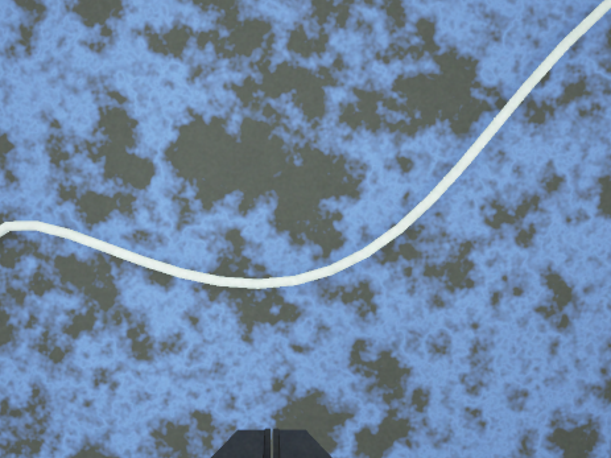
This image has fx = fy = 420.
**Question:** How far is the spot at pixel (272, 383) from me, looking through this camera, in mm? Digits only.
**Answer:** 199

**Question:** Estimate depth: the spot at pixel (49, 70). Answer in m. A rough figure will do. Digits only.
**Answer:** 0.19

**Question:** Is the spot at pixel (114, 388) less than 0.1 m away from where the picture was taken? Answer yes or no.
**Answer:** no

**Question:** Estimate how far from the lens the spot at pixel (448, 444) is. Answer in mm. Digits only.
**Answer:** 203

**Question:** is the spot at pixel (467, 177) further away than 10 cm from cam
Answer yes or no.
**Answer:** yes

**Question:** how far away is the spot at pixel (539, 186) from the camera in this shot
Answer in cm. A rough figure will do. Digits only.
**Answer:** 20

